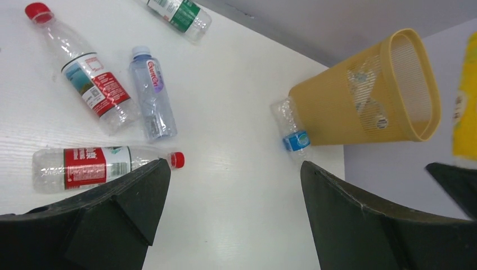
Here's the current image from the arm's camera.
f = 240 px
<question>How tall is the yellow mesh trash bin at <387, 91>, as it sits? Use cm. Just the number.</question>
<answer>30.1</answer>
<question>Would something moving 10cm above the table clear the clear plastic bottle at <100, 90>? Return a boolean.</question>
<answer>true</answer>
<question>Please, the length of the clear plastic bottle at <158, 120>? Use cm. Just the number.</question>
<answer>17.4</answer>
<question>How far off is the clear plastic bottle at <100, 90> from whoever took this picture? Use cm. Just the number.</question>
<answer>38.6</answer>
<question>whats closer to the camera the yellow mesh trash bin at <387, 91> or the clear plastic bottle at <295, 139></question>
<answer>yellow mesh trash bin</answer>
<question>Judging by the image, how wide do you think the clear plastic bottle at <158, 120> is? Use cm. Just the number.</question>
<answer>5.1</answer>
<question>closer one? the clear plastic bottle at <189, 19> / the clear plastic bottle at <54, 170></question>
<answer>clear plastic bottle at <54, 170></answer>
